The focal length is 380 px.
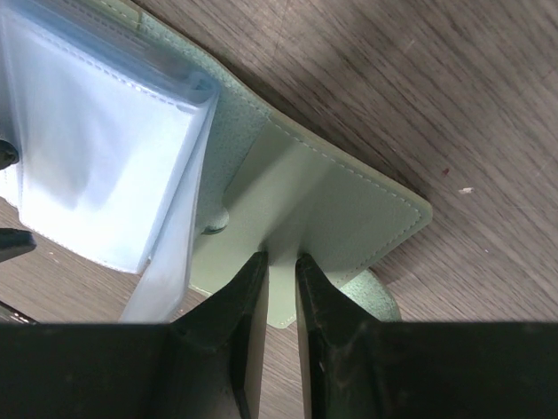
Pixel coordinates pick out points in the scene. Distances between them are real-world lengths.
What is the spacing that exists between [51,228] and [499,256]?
0.17m

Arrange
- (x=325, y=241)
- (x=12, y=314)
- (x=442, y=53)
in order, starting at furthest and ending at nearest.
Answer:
1. (x=12, y=314)
2. (x=325, y=241)
3. (x=442, y=53)

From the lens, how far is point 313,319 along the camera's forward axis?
82 millimetres

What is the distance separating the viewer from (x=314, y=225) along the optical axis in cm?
13.3

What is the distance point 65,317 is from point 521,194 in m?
0.27

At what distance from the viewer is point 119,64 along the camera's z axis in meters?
0.10

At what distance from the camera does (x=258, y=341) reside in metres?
0.12

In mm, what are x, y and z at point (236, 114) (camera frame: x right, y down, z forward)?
(-12, -28, 113)

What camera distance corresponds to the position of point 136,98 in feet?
0.34

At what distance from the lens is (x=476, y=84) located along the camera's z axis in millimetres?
92

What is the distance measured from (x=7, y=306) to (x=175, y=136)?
0.25m

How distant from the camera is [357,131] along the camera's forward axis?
0.11 m

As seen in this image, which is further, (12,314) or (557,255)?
(12,314)

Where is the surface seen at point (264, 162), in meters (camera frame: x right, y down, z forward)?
(-0.004, -0.015, 0.122)

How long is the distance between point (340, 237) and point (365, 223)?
0.037 ft

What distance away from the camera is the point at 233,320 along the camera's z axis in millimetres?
82

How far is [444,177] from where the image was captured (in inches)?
4.38

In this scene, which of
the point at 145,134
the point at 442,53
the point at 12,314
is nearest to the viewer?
the point at 442,53

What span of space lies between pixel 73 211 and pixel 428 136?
127 millimetres

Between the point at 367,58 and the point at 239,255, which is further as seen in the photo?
the point at 239,255

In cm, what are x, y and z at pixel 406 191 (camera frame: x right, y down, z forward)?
(3.9, -0.6, 11.6)

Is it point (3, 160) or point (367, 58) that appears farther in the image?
point (3, 160)
